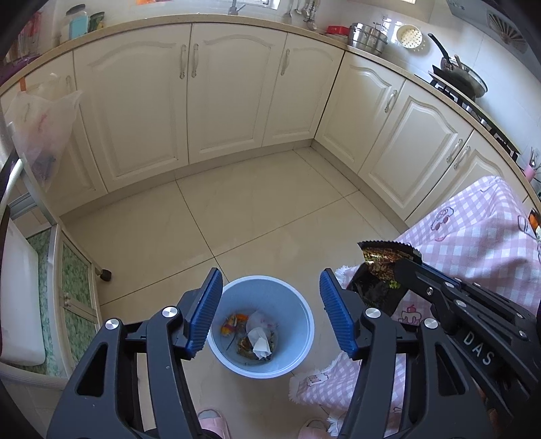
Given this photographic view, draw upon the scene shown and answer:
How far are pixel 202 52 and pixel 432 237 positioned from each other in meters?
0.893

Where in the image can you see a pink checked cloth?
(473, 230)

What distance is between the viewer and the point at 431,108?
64.8cm

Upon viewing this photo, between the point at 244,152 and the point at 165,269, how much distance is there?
0.739 m

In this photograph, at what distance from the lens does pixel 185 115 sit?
0.737 meters

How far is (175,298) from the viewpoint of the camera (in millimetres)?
642

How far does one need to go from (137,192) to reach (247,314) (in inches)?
29.99

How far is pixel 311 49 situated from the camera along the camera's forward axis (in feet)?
2.518

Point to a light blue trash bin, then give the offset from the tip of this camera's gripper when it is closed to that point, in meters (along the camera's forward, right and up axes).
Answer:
[298,303], offset (0.349, 0.067, -0.170)

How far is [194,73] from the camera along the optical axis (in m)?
0.610

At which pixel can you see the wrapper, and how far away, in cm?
(381,266), 13.4 cm

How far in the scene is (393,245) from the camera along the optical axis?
13.0 cm

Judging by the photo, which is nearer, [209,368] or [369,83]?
[209,368]

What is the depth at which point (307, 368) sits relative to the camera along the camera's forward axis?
56.9 cm

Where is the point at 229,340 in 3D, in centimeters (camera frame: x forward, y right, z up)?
(56.3, -12.7, -37.6)

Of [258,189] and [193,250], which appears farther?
[258,189]

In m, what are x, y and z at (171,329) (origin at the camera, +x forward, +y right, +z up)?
(0.067, -0.039, -0.043)

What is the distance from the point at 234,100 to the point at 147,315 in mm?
934

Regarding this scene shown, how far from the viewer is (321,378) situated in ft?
1.314

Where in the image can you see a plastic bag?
[40,118]

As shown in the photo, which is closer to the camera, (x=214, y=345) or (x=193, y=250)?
(x=214, y=345)
